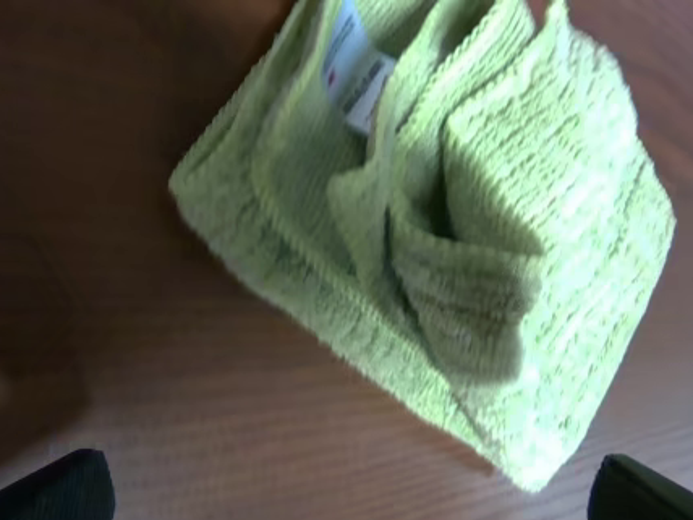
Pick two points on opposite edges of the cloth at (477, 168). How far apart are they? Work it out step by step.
Physical span ≈ 10.4 cm
Opposite edges: (341, 355), (577, 32)
Span in pixels = √((577 - 341)² + (355 - 32)²) = 400 px
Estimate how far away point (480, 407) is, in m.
0.135
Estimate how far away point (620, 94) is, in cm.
13.9
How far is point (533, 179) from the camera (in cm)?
13.3
